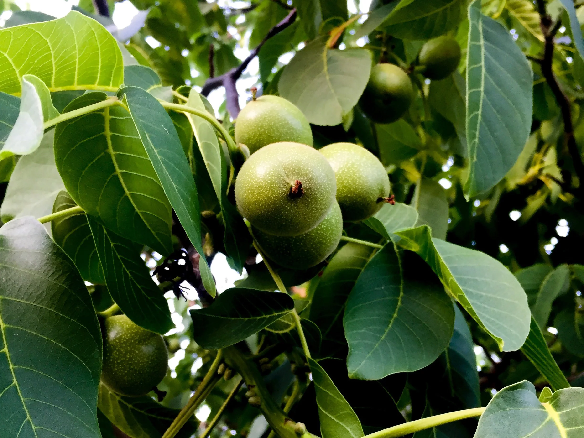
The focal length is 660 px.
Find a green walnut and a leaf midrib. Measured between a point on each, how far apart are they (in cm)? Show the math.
Green walnut: at (285, 188), depth ≈ 28.8 cm
Leaf midrib: at (120, 173), depth ≈ 30.3 cm
Difference in the image plane ≈ 7.6 cm
Depth difference = 30.3 − 28.8 = 1.5 cm
Straight-line distance = √(difference in the image plane² + depth difference²) = √(7.6² + 1.5²) = 7.7 cm
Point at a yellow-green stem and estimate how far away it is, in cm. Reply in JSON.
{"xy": [206, 118], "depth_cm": 30.7}
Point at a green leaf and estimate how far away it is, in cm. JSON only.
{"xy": [169, 167], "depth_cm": 27.3}
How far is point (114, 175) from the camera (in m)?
0.30
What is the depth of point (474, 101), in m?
0.34
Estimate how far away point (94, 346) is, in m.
0.27
